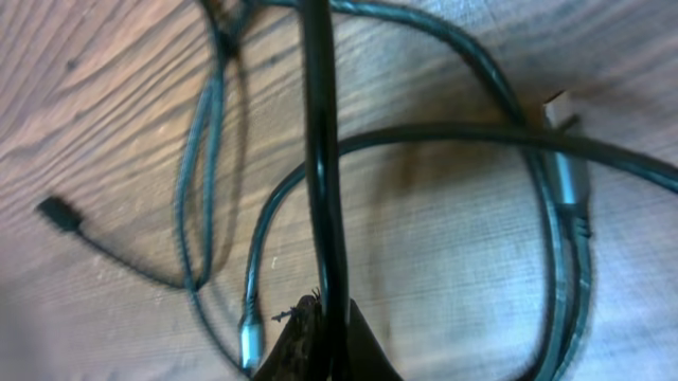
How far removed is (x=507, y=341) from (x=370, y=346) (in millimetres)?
83

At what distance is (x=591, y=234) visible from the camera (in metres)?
0.100

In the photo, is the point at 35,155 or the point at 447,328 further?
the point at 35,155

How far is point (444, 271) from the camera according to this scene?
122 mm

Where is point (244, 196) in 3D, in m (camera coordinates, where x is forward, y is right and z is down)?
(0.145, -0.039, 0.003)

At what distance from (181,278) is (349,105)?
13.1cm

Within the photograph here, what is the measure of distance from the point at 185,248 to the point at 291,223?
65 millimetres

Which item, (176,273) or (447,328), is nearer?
(447,328)

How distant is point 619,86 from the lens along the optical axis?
0.285 ft

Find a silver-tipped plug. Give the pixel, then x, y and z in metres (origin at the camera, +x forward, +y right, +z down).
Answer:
(249,337), at (0.169, -0.043, 0.073)

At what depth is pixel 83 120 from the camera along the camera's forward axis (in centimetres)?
16.7

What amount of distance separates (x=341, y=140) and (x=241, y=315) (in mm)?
108

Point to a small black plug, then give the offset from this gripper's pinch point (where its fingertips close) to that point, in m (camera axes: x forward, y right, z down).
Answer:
(58, 213), offset (0.100, -0.159, -0.021)

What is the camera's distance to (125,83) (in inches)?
5.85

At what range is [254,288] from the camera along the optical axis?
161 mm

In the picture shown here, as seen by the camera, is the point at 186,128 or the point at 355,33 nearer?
the point at 355,33

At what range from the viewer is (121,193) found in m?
0.174

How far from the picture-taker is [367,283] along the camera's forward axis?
0.448 feet

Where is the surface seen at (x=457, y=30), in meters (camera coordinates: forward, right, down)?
(0.096, 0.034, -0.045)
